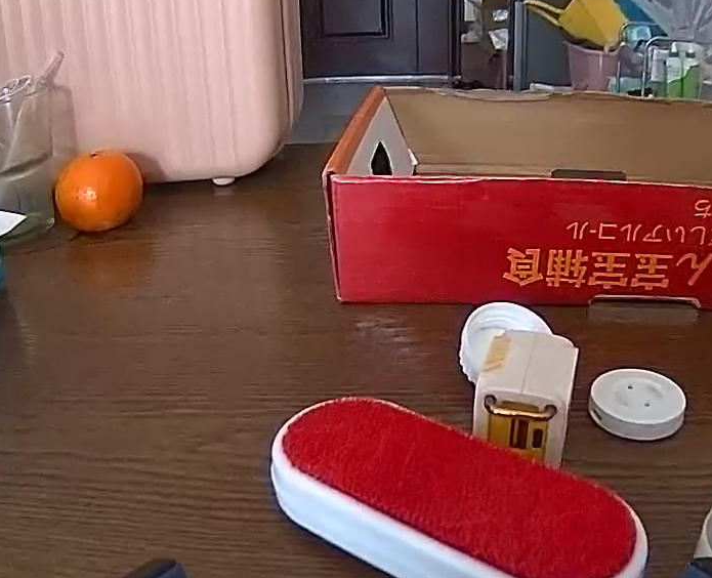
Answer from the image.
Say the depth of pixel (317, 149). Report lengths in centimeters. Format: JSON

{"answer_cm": 66.9}

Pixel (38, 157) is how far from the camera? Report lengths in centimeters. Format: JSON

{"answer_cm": 52.5}

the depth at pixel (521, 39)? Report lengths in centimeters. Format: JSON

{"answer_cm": 296.0}

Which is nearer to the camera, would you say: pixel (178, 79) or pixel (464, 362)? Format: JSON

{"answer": "pixel (464, 362)"}

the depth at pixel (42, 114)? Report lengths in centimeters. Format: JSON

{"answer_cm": 52.6}

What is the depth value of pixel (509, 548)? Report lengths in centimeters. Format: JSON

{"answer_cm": 20.3}

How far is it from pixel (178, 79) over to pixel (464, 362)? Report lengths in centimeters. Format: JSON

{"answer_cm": 34.5}

